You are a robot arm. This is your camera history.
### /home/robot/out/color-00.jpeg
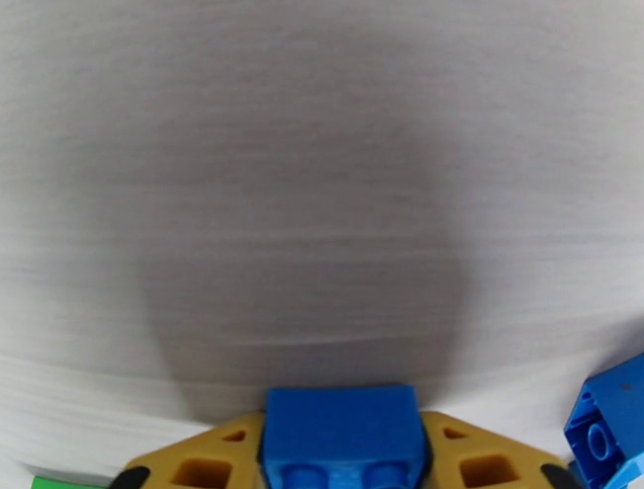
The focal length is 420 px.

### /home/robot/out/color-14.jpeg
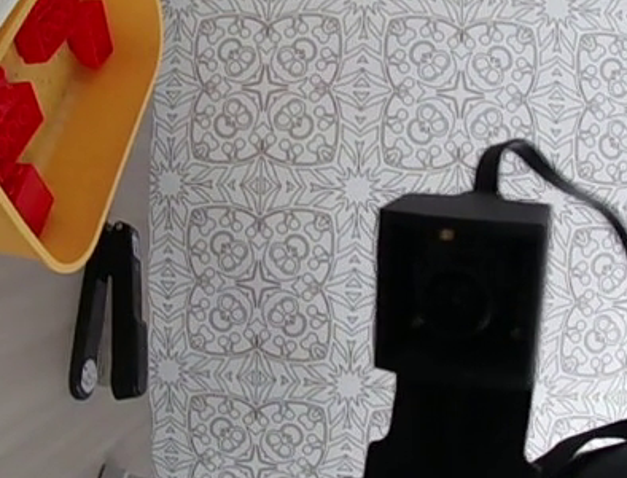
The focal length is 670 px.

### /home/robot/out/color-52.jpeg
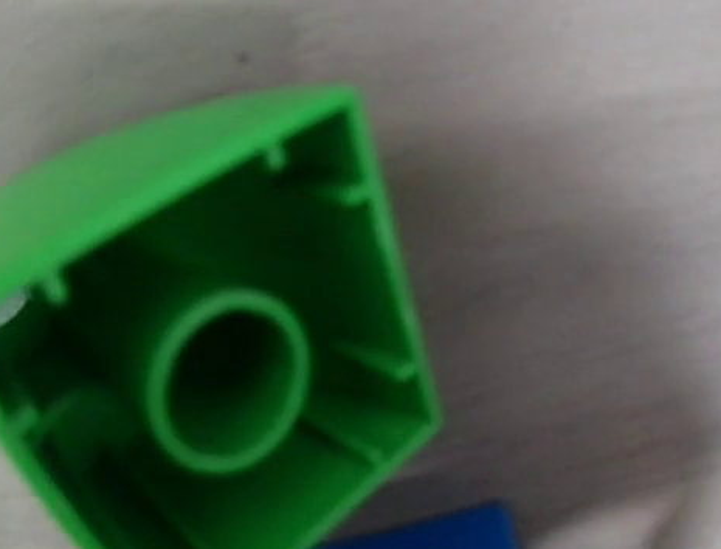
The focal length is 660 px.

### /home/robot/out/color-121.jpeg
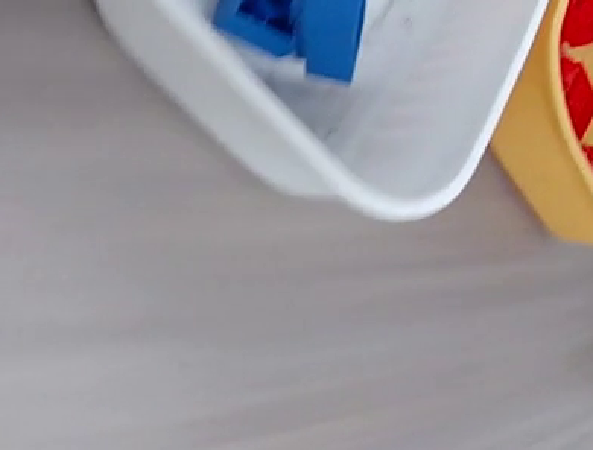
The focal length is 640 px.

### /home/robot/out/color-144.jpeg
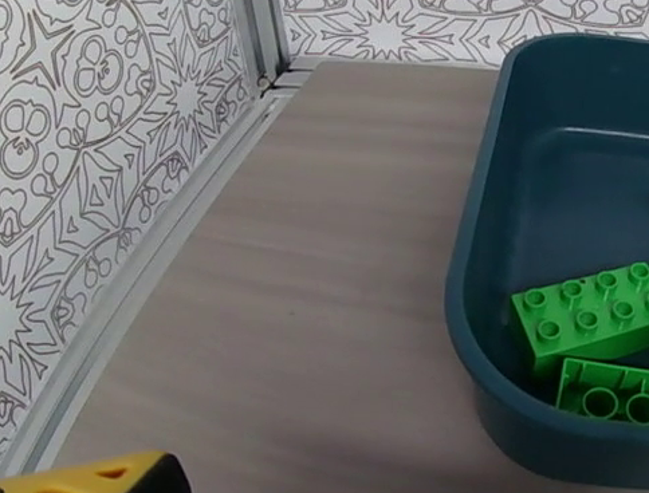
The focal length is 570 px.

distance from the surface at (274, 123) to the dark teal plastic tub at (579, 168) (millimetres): 204
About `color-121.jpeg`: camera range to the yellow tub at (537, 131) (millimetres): 290
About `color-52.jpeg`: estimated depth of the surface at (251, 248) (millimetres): 57
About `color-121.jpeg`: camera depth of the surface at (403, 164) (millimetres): 247
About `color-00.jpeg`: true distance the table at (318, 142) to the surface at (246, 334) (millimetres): 38
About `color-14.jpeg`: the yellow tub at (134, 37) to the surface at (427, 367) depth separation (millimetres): 355
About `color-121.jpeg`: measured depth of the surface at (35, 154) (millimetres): 201
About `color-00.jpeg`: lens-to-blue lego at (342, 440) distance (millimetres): 73
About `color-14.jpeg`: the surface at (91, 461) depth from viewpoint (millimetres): 584
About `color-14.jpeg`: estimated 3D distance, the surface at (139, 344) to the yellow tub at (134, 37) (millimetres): 262
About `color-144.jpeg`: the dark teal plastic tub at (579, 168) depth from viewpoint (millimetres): 288
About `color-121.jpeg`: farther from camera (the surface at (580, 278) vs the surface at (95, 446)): surface at (580, 278)
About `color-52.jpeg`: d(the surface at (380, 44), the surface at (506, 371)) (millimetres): 36
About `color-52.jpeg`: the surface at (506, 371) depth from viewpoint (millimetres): 67
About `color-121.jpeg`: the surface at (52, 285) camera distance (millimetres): 204
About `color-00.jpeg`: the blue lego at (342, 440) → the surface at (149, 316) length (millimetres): 43
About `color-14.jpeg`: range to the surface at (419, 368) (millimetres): 162
